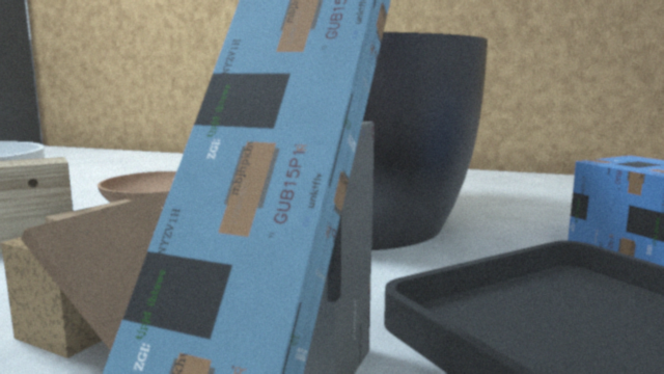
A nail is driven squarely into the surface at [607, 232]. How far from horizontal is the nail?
0°

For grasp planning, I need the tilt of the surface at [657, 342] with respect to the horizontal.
0°

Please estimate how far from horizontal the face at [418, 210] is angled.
71°

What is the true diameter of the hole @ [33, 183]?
0.8cm

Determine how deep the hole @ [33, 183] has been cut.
1.0cm

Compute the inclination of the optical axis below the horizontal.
12°

